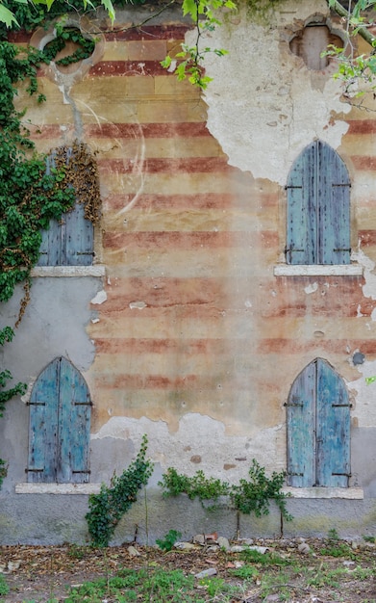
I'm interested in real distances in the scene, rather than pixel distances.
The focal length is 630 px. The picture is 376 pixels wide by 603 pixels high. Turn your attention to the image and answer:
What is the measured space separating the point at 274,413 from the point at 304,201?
2.39 m

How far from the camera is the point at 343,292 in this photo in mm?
7023

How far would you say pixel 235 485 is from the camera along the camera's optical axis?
6918 mm

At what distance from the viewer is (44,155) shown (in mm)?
7266

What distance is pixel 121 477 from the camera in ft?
22.9

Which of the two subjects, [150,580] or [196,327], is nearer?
[150,580]

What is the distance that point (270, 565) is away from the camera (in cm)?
616

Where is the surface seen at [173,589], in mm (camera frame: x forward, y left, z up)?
(5492, 125, -2487)

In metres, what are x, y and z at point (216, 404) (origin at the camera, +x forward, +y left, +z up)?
(7.00, -0.32, -1.13)

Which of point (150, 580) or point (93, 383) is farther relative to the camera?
point (93, 383)

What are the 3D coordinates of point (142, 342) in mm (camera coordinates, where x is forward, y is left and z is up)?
(7090, 505, -457)

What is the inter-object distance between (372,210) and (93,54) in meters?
3.65

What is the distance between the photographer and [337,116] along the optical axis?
712 centimetres

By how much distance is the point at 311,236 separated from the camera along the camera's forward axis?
7.11m

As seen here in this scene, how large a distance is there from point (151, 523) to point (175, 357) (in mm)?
1821

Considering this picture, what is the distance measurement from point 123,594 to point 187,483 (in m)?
1.62

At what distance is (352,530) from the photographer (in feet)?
22.5

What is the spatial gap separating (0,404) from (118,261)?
6.78 ft

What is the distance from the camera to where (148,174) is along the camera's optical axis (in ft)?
23.6

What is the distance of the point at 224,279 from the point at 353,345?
1591 millimetres
